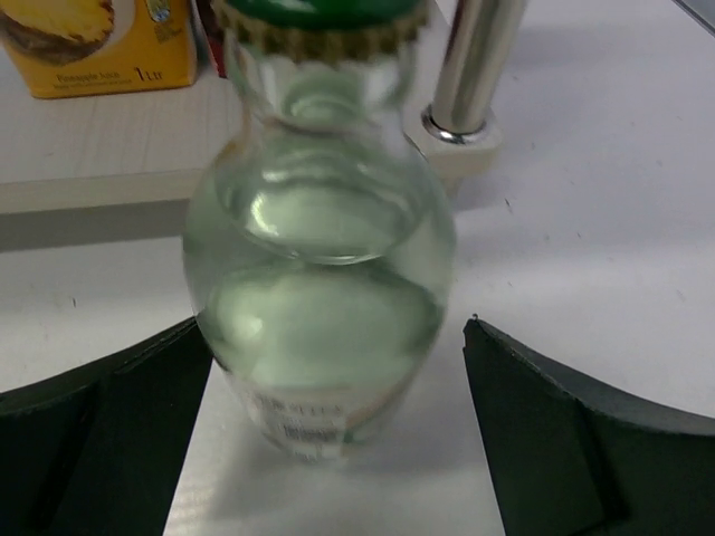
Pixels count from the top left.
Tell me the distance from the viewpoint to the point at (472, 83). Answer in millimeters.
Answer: Its depth is about 171 millimeters.
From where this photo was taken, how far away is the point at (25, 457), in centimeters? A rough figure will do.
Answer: Around 6 centimeters.
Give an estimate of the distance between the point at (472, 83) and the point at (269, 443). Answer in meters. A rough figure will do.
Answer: It's about 0.17 meters.
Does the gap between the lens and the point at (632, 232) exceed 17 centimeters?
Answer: Yes.
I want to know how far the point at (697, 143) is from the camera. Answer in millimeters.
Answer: Its depth is about 302 millimeters.
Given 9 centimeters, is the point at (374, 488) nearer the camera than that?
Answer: No.
